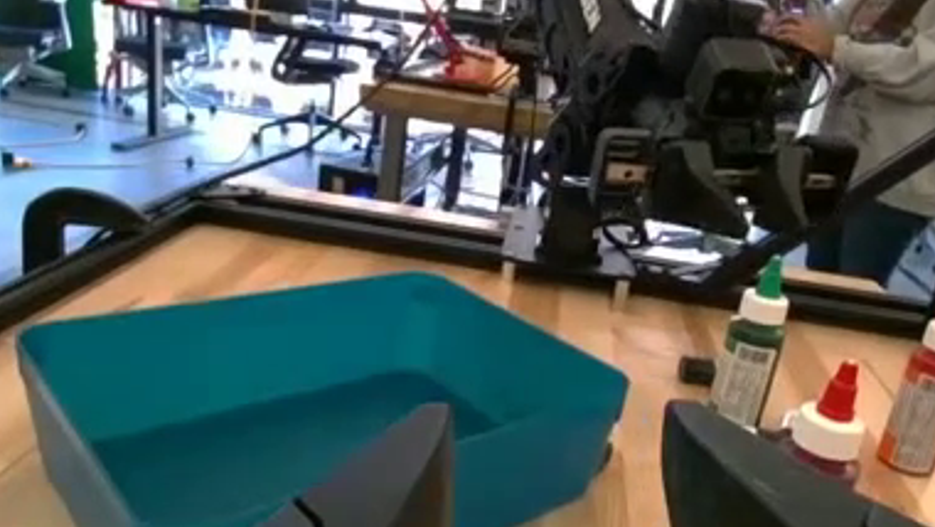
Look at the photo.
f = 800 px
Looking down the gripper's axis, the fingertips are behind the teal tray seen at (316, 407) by 12.8 inches.
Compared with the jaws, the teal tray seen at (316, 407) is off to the left.
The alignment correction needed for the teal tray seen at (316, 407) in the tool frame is 4.5 inches to the left and 6.4 inches down.
